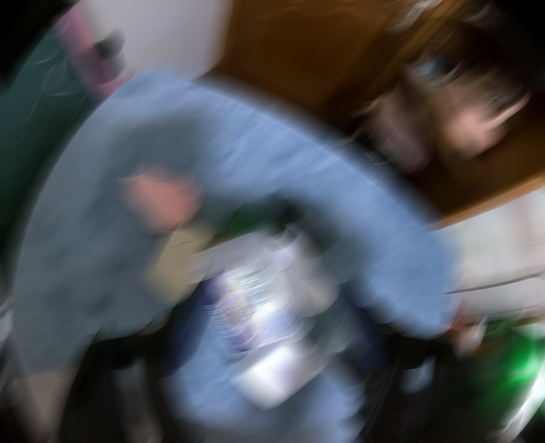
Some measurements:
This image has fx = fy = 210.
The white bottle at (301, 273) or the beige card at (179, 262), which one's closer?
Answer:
The beige card.
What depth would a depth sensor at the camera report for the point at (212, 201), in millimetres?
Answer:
190 millimetres.
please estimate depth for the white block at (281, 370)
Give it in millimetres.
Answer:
144 millimetres.
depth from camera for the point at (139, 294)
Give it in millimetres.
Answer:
150 millimetres.
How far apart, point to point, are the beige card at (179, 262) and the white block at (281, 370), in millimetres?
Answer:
120 millimetres.
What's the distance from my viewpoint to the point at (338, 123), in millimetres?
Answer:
1059 millimetres.
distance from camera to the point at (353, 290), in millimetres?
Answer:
97 millimetres.
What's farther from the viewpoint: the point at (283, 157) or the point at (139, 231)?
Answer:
The point at (283, 157).
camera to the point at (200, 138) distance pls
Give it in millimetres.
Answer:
202 millimetres.
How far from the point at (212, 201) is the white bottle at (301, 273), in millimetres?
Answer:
105 millimetres.
